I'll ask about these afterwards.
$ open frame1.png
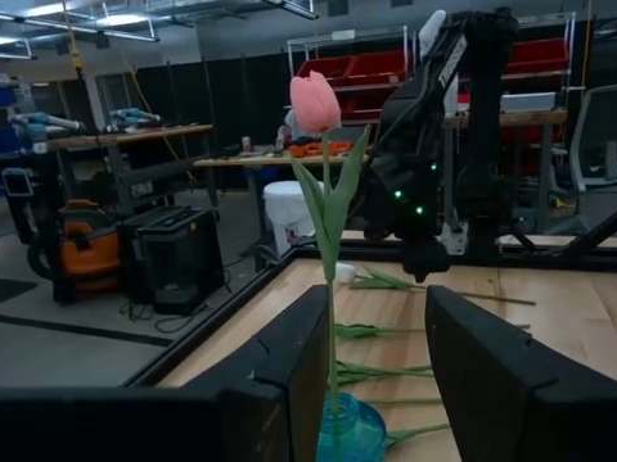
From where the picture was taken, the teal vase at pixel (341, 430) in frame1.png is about 0.29 m away.
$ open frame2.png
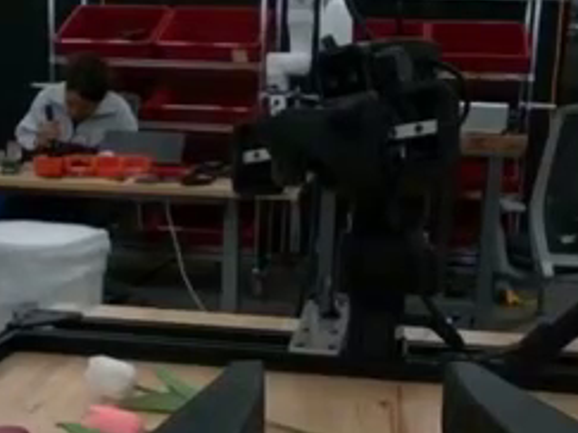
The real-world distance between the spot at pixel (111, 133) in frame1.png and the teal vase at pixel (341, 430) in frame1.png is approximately 3.81 m.
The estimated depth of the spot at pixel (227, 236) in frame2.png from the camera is 3.03 m.
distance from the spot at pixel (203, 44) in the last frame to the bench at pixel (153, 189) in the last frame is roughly 1.16 m
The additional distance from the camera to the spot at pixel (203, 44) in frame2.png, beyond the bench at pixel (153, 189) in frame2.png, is 0.91 m.
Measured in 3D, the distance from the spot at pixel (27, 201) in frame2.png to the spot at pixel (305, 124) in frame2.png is 2.73 m.
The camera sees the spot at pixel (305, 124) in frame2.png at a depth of 0.54 m.
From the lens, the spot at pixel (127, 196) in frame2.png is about 2.73 m away.
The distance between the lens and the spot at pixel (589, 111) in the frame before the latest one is 2.55 m.
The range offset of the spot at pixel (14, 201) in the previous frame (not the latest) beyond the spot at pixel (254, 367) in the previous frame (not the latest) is 3.60 m.
